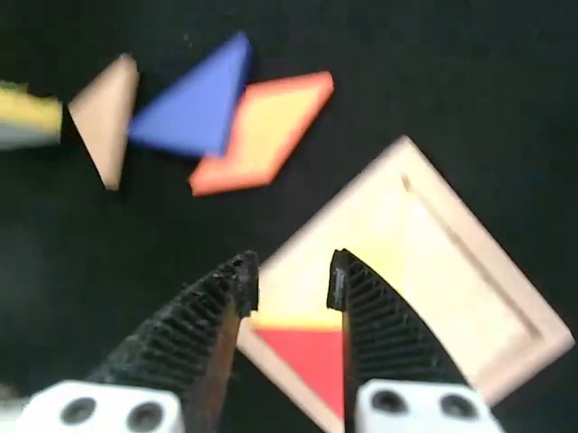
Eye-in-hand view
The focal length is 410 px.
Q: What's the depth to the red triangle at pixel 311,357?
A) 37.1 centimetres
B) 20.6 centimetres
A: B
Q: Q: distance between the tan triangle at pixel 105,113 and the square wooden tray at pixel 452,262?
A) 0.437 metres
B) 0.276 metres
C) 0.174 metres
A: C
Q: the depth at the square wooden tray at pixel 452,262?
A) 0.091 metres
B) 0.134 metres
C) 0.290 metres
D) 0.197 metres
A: D
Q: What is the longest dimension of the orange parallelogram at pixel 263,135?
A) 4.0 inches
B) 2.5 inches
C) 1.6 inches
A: B
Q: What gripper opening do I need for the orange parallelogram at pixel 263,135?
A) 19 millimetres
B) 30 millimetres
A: B
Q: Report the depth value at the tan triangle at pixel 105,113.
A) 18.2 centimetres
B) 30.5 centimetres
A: A
